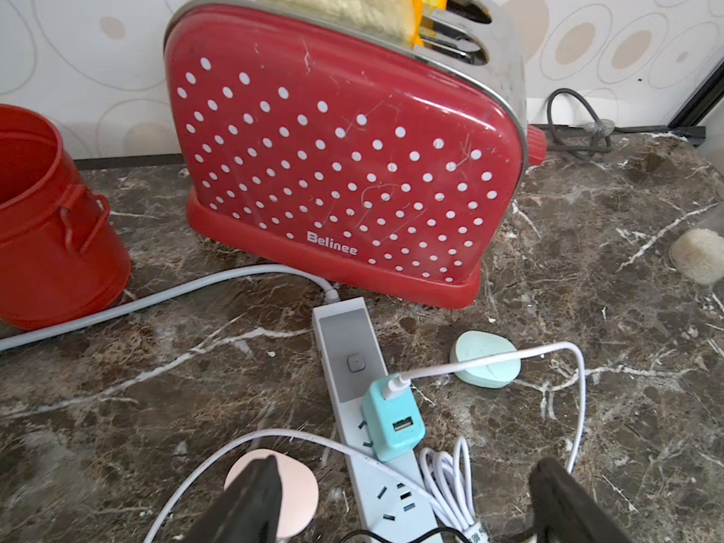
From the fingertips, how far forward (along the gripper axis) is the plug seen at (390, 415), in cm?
Roughly 9.6 cm
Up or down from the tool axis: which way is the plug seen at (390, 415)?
Down
